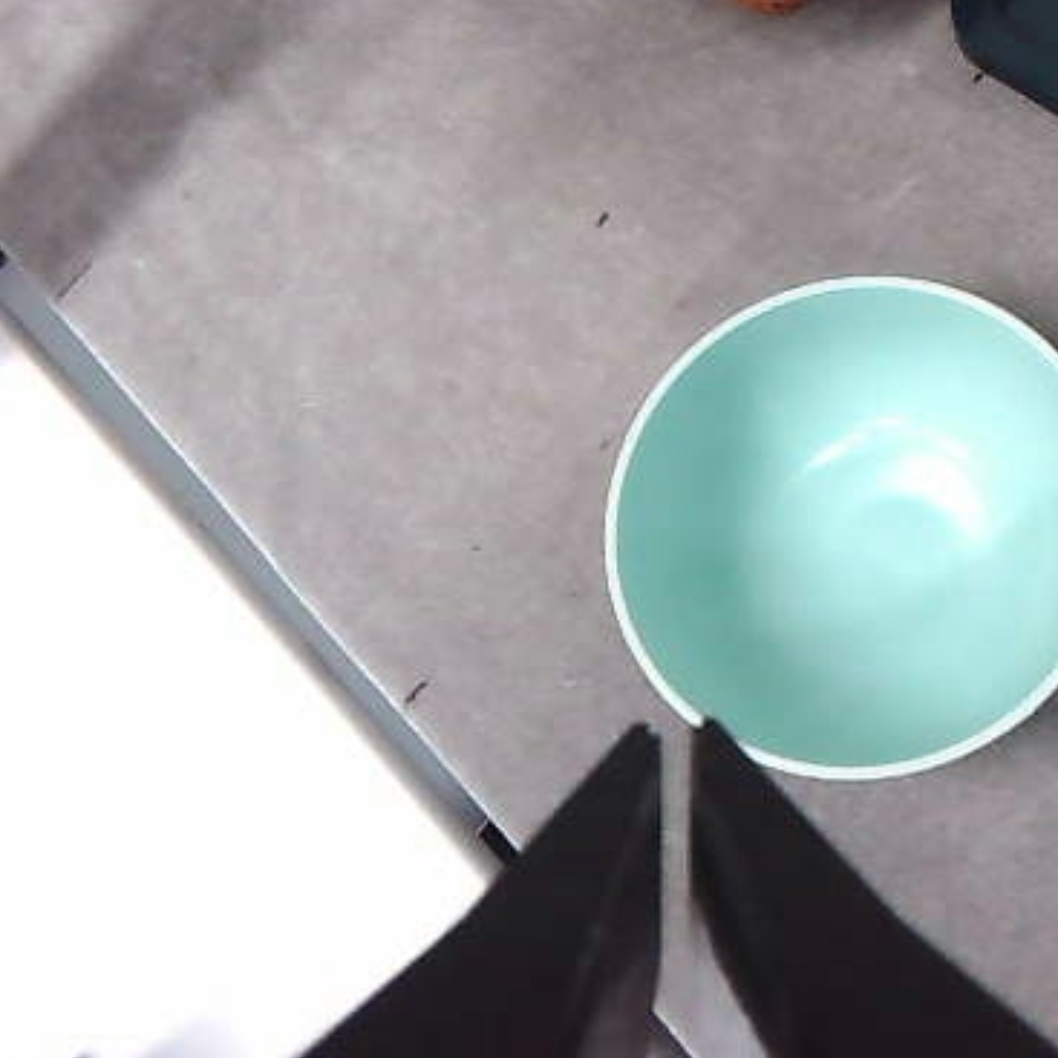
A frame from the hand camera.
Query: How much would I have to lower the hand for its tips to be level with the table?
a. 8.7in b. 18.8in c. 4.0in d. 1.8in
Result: a
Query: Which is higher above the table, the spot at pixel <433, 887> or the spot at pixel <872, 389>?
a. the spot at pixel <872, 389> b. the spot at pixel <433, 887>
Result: a
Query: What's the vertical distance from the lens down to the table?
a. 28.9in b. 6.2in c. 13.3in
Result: c
